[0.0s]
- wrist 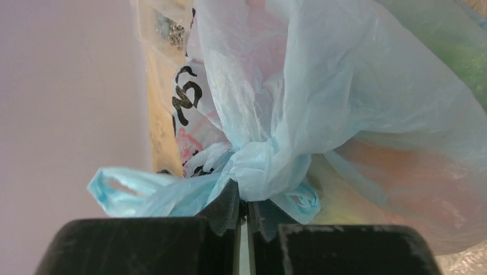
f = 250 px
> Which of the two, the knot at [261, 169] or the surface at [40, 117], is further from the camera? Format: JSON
{"estimate": "surface at [40, 117]"}
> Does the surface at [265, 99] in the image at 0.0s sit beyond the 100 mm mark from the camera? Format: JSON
{"estimate": true}
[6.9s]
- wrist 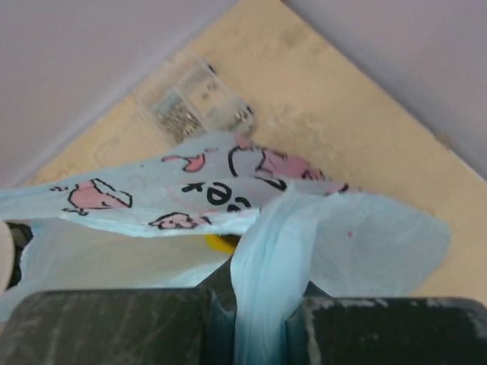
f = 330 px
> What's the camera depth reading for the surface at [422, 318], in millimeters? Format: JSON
{"estimate_mm": 31}
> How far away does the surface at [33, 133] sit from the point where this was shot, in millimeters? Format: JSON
{"estimate_mm": 657}
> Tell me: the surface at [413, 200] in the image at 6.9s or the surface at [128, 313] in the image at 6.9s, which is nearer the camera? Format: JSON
{"estimate": "surface at [128, 313] in the image at 6.9s"}
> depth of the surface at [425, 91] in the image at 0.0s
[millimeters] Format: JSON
{"estimate_mm": 136}
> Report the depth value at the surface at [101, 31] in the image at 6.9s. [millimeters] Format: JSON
{"estimate_mm": 580}
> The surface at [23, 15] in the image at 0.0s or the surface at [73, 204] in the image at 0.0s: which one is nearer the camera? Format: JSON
{"estimate": "surface at [23, 15] in the image at 0.0s"}
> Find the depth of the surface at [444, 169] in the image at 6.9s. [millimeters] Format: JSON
{"estimate_mm": 413}
